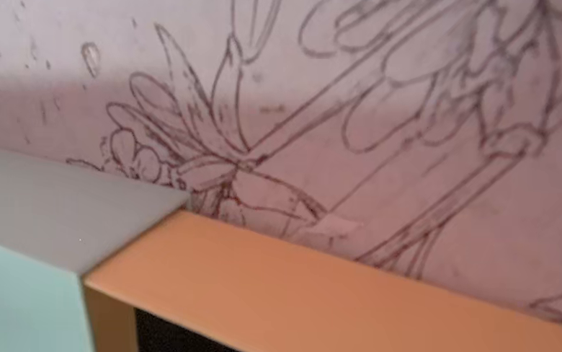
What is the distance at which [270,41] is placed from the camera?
0.09 m

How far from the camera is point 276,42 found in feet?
0.29

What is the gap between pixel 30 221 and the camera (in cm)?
9.3

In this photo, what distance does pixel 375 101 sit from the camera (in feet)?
0.28

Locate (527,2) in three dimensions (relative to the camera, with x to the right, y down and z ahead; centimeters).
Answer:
(3.1, -2.0, 7.3)

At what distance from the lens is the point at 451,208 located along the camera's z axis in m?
0.08

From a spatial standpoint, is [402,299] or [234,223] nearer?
[402,299]

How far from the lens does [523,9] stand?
0.07m

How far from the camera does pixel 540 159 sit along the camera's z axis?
3.05 inches

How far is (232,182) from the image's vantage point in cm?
10.1

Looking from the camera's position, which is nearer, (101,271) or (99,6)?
(101,271)

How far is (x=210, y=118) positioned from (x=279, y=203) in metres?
0.02

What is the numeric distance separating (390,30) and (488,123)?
1.9cm

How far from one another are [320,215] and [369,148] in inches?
0.60

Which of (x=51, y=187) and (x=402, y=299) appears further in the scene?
(x=51, y=187)

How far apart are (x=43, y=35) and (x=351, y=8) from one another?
71 millimetres

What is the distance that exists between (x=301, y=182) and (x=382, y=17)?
1.13 inches

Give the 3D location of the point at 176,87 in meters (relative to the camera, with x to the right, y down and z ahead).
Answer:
(-0.022, -0.016, 0.100)

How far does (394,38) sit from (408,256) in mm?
34

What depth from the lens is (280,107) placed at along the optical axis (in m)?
0.09

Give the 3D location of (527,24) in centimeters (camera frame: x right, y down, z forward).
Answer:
(3.1, -1.7, 7.4)
